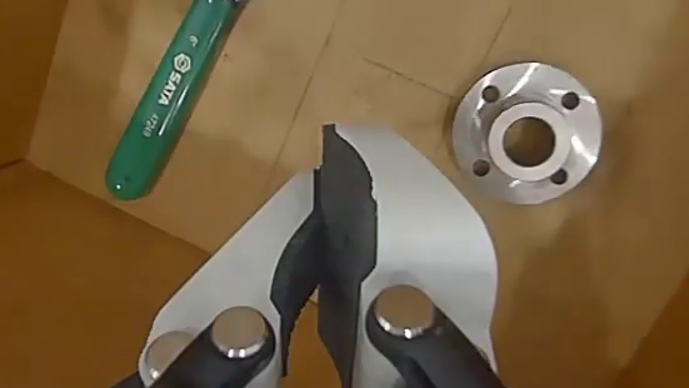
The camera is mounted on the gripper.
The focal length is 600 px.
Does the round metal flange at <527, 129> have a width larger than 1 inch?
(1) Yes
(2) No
(1) Yes
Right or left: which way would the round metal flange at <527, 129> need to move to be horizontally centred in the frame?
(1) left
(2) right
(1) left
